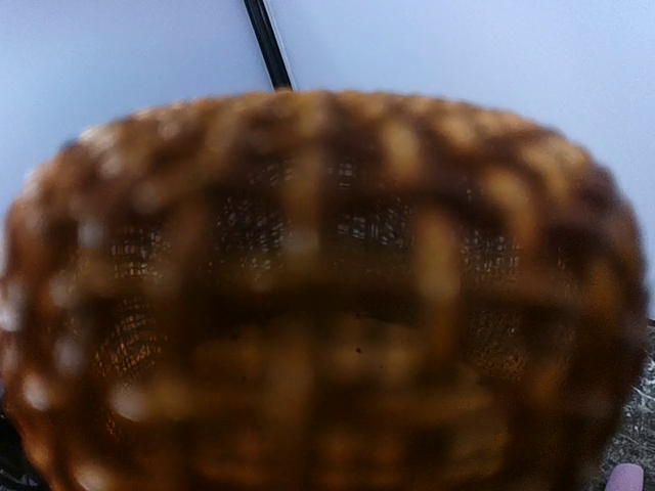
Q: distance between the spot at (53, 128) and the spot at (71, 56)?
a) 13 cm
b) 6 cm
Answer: a
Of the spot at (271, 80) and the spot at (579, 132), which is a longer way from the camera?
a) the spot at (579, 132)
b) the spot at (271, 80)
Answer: b
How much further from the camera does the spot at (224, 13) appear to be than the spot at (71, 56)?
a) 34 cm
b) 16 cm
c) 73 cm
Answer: b
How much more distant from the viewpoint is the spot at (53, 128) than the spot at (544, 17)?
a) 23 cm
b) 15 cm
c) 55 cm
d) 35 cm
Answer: b
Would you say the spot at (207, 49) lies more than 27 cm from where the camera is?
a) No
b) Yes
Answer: b
